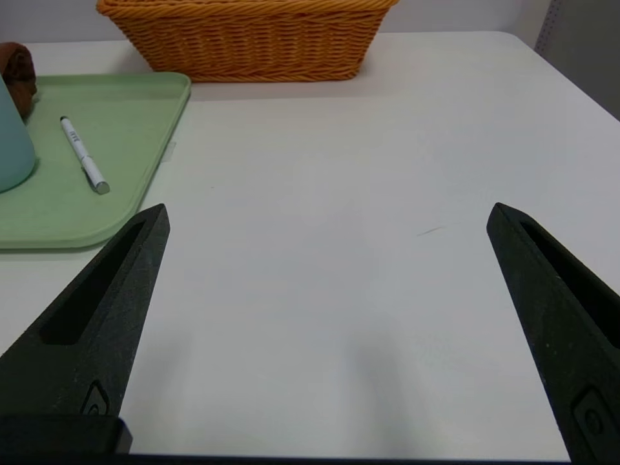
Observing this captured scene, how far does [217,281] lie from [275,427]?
93 mm

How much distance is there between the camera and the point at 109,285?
3.50 inches

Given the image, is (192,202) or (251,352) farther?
(192,202)

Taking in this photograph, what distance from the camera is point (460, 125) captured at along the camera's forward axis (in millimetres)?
382

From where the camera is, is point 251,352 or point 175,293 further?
point 175,293

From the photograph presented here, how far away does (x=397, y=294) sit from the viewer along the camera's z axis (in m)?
0.237

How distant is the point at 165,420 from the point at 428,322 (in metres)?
0.138

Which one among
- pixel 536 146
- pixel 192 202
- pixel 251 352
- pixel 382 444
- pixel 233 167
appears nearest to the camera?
pixel 382 444

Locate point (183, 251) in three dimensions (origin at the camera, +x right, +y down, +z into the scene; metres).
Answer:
(-0.081, 0.012, 0.262)

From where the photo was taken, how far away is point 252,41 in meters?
0.414

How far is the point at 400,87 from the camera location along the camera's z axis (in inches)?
17.45

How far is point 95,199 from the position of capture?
29.9cm

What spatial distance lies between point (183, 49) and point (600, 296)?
43.2 cm

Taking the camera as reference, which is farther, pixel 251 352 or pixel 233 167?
pixel 233 167

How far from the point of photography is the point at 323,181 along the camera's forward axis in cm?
31.8

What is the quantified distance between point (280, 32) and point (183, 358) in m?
0.326

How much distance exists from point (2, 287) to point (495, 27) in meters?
0.638

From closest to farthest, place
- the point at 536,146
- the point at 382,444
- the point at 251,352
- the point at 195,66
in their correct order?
1. the point at 382,444
2. the point at 251,352
3. the point at 536,146
4. the point at 195,66

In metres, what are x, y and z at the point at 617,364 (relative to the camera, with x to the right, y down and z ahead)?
(0.051, 0.022, 0.071)

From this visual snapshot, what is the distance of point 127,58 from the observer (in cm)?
51.3

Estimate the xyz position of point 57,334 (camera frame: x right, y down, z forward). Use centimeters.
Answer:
(-4.8, 1.9, 7.6)

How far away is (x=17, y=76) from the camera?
389 mm

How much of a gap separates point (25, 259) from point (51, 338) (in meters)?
0.224
